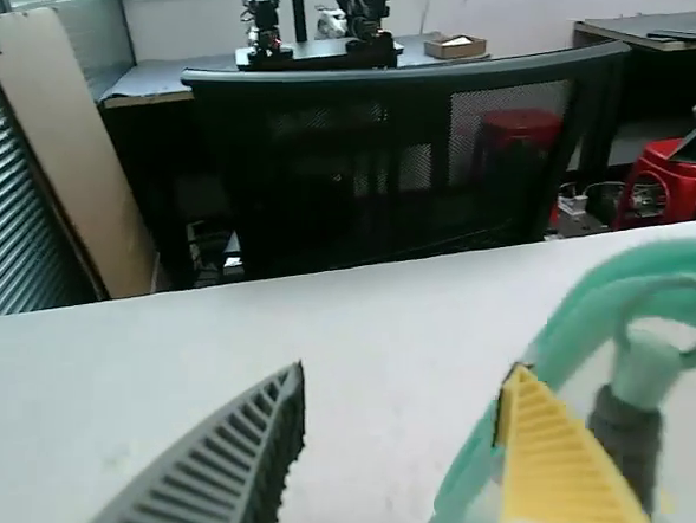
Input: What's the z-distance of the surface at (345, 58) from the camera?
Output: Roughly 118.6cm.
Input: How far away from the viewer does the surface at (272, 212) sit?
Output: Roughly 68.8cm.
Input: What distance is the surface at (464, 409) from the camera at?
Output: Roughly 37.6cm.
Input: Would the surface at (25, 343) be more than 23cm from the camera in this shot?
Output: Yes.
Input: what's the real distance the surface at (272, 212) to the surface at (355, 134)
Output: Roughly 16.7cm.
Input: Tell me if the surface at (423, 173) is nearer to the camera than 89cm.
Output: Yes.
